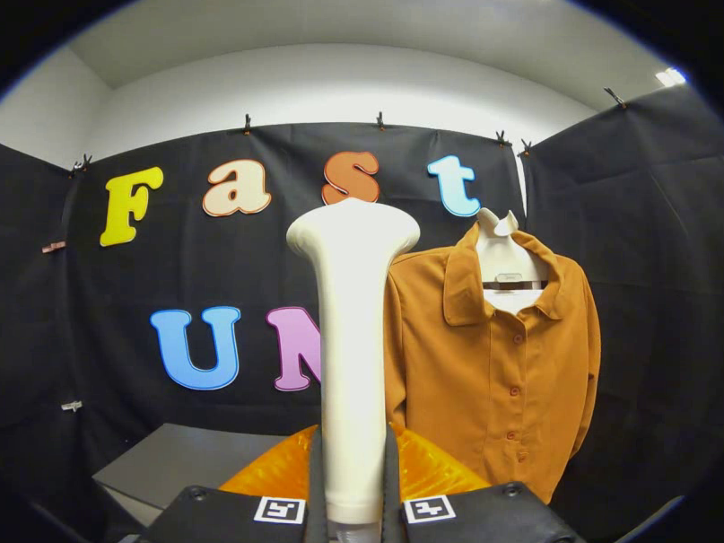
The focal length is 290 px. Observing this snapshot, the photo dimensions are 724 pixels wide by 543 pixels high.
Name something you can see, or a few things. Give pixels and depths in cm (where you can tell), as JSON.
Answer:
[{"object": "white hanger form", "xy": [510, 265]}, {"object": "orange-brown button shirt", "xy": [493, 368], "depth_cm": 39.6}, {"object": "white garment steamer", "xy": [350, 341], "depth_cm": 13.0}]

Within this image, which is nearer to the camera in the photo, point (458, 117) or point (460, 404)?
point (460, 404)

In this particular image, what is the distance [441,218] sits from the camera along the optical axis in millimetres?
1054

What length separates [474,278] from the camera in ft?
1.31

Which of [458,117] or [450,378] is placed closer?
[450,378]

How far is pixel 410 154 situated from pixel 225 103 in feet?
2.70

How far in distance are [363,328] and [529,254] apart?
0.44 metres

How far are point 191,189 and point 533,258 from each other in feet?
3.42

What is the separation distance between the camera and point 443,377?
0.39 metres

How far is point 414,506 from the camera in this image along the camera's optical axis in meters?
0.06

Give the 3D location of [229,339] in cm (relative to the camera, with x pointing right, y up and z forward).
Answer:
(-42.8, -24.4, 85.4)

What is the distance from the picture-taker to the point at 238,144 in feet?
3.08

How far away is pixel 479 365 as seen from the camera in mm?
396

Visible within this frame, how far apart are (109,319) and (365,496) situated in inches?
44.81

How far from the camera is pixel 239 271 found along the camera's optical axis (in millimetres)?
894

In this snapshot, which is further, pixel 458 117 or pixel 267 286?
pixel 458 117

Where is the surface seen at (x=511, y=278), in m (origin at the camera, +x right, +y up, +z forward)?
(0.241, -0.008, 0.431)

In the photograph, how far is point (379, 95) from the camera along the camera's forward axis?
3.604 feet
